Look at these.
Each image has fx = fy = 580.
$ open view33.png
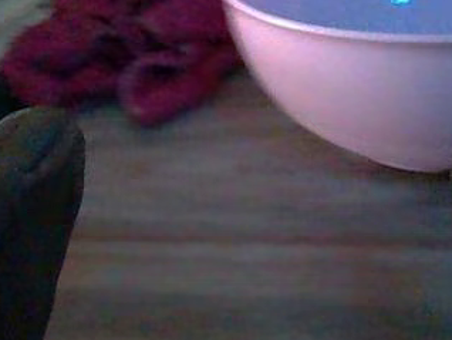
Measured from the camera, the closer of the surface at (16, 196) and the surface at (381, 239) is the surface at (16, 196).
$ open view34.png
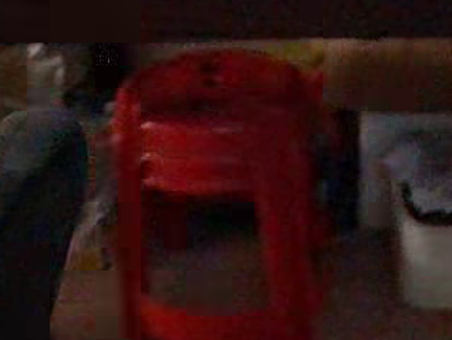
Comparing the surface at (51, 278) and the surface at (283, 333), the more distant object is the surface at (283, 333).
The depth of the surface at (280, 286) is 903 millimetres.
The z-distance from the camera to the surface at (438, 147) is 1024 millimetres.
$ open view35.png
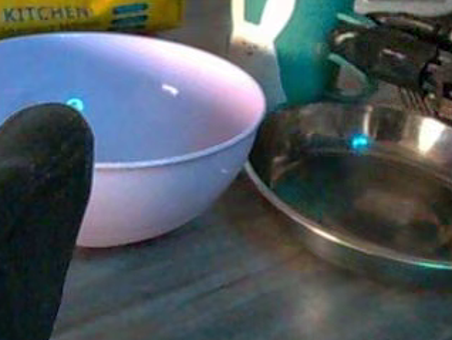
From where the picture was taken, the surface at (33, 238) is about 75 millimetres away.
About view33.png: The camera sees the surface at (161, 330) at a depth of 147 millimetres.
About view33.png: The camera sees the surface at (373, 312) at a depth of 142 millimetres.
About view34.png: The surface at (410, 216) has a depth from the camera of 948 millimetres.
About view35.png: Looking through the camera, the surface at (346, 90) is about 358 millimetres away.
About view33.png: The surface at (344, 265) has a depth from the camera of 155 millimetres.
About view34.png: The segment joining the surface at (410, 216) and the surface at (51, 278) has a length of 925 millimetres.
